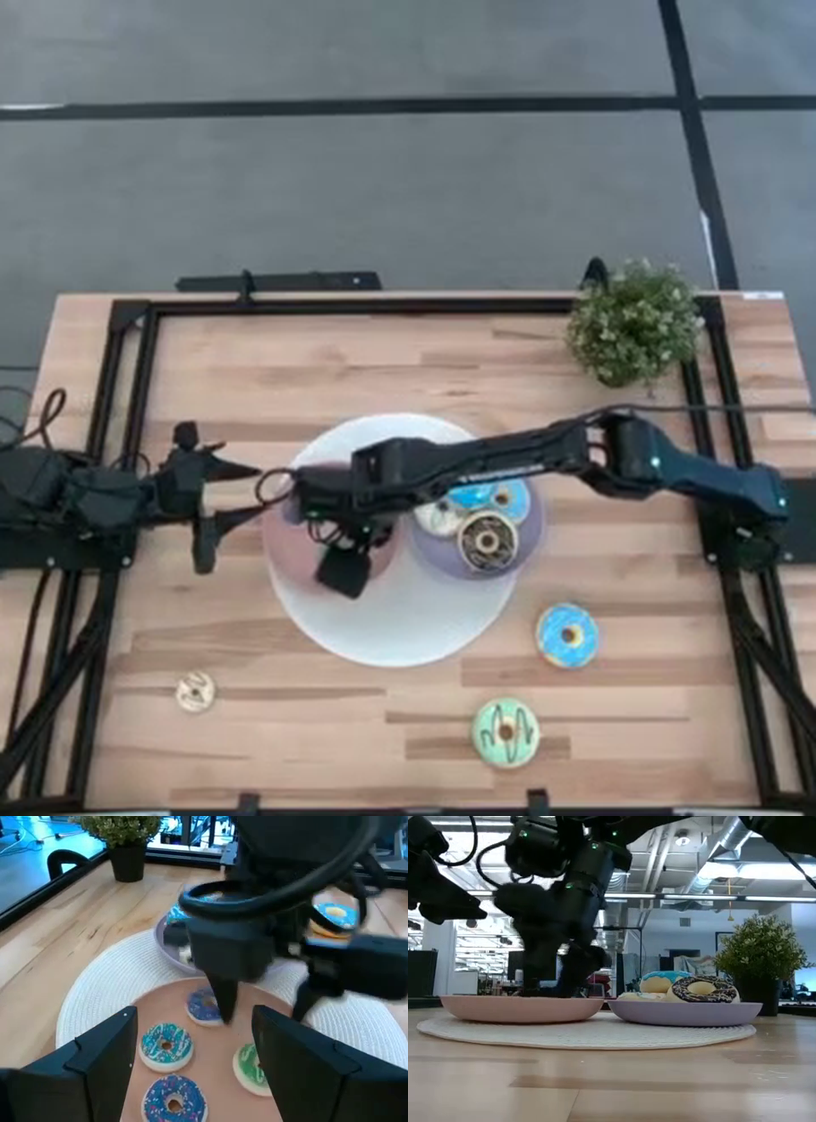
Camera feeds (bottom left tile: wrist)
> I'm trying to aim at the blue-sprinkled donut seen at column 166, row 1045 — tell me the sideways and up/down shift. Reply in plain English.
Roughly 1.6 centimeters left and 9.1 centimeters down.
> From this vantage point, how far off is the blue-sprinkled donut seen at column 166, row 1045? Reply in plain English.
I'd say 24.6 centimeters.
